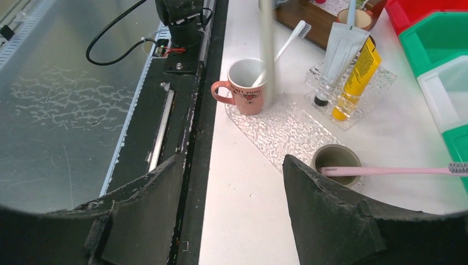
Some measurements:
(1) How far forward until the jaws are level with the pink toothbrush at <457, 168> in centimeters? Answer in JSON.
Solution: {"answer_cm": 3.9}
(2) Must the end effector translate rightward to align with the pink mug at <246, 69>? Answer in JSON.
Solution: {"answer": true}
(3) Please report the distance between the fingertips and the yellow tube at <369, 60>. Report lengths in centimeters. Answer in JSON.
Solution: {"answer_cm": 26.7}
